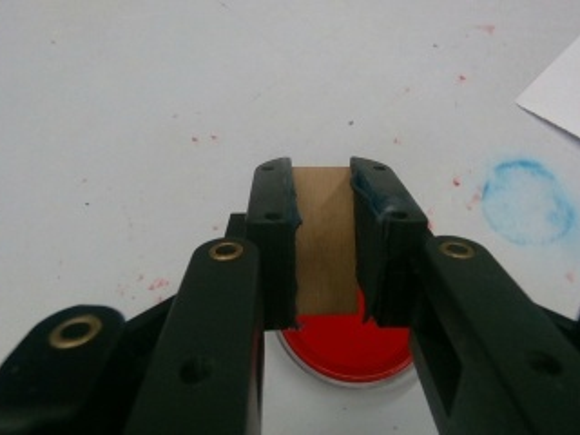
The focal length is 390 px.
**Quick one: depth of the wooden stamp block seen at column 321, row 241?
Options: 10.6 cm | 5.6 cm | 2.9 cm | 1.5 cm**
10.6 cm

**Quick one: depth of the spot at pixel column 330, row 194?
Options: 16.6 cm | 38.7 cm | 25.3 cm | 10.9 cm**
10.9 cm

**Quick one: depth of the spot at pixel column 258, row 98?
Options: 24.9 cm | 46.4 cm | 86.4 cm | 161.1 cm**
24.9 cm

**Quick one: depth of the spot at pixel column 314, row 327?
Options: 65.2 cm | 18.0 cm | 34.3 cm**
18.0 cm

